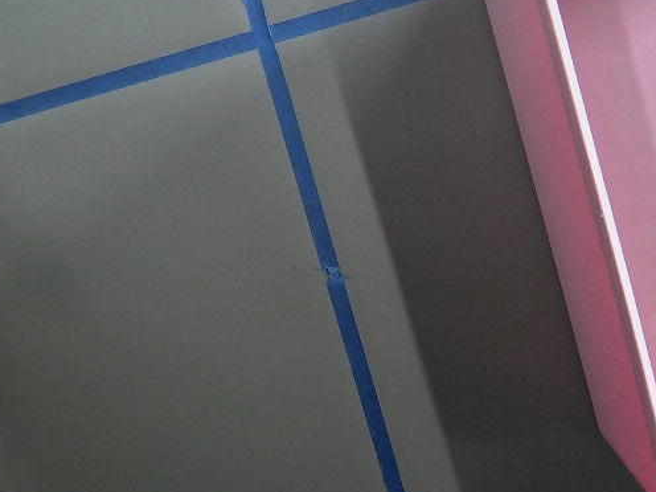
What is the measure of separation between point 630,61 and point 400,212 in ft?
0.49

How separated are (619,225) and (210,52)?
0.24 metres

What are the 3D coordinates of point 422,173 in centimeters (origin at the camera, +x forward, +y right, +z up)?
(34.0, 5.2, 4.0)

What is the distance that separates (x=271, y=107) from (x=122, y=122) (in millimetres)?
82

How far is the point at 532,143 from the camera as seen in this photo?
1.042ft

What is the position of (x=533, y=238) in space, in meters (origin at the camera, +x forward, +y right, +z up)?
(0.343, 0.115, 0.004)

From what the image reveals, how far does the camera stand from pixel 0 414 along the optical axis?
1.167ft

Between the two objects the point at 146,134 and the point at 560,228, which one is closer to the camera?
the point at 560,228

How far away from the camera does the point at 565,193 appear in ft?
0.94

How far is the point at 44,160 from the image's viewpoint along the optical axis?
341mm

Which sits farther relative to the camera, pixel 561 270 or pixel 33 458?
pixel 33 458

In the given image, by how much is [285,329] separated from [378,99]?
139mm

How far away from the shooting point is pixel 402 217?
34.3cm

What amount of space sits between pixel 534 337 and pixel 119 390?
239 millimetres

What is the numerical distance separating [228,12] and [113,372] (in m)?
0.21

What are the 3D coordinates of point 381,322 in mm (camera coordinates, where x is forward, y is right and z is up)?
(349, 30, -43)

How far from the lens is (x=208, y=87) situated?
0.34 metres

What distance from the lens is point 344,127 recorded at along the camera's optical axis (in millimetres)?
338

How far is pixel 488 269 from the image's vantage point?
1.132ft

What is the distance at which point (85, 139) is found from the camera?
0.34 m
